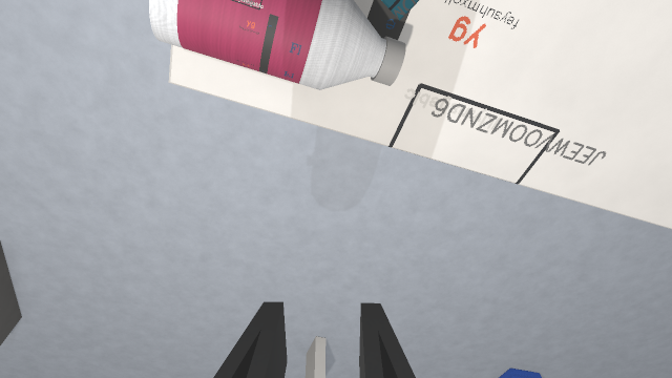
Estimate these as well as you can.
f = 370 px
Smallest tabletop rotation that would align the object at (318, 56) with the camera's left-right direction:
18°
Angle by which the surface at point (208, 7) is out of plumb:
81°
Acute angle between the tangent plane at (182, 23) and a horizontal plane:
15°
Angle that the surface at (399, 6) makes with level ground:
1°
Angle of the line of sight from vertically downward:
37°
